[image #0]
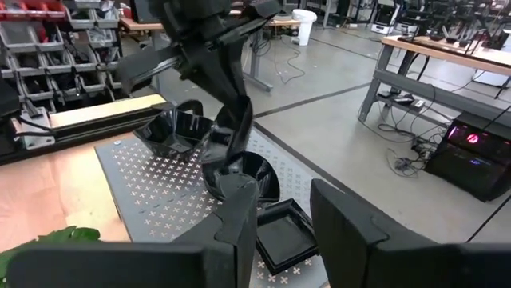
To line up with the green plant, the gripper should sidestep left.
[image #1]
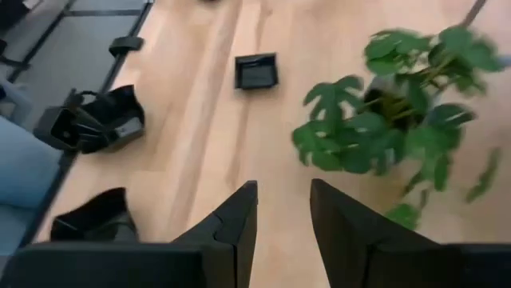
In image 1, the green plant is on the right.
